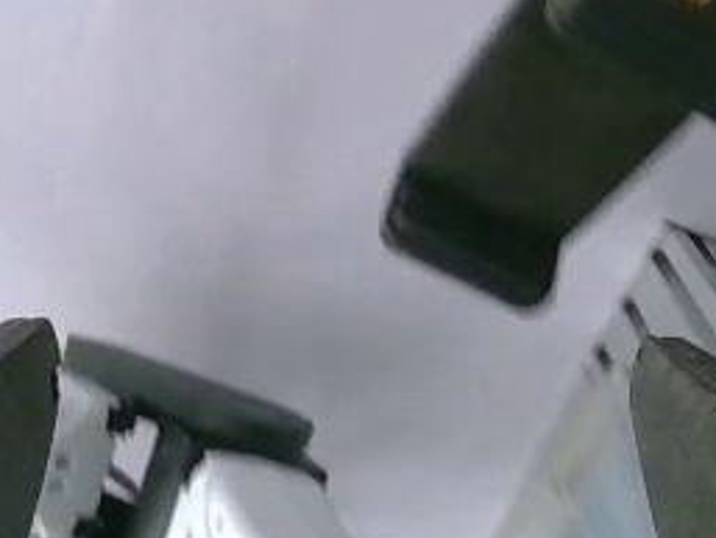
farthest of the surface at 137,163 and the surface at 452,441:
the surface at 452,441
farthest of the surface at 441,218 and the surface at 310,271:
the surface at 310,271
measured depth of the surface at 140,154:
45.9 cm
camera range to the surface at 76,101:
44.8 cm
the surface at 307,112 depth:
45.2 cm
